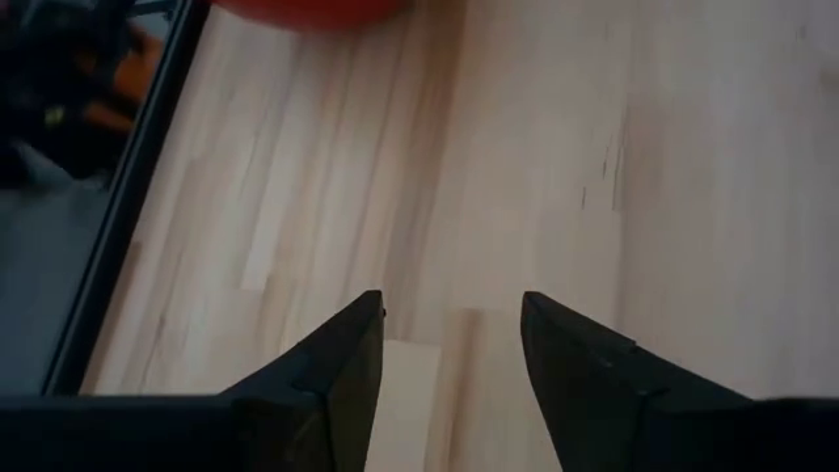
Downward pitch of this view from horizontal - 64 degrees
